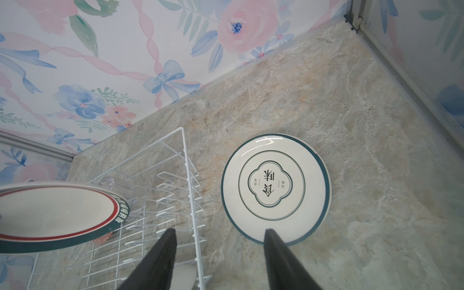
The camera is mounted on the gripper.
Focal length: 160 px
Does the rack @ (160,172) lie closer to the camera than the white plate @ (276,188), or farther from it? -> farther
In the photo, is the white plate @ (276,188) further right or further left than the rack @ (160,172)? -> right
